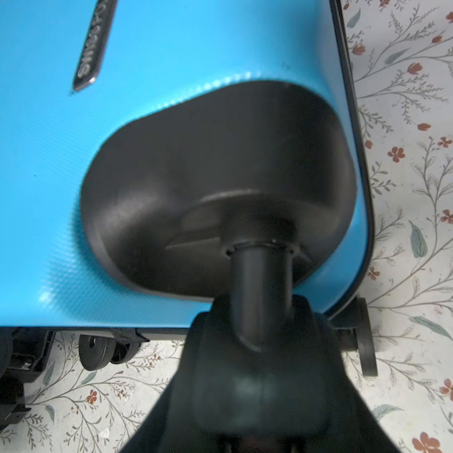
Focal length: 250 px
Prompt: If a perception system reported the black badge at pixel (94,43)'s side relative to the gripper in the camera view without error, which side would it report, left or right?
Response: left

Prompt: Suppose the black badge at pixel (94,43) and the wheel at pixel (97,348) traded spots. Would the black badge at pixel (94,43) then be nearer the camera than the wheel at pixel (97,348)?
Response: no

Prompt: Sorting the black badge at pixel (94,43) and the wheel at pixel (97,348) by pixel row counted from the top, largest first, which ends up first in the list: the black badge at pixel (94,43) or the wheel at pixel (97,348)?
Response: the wheel

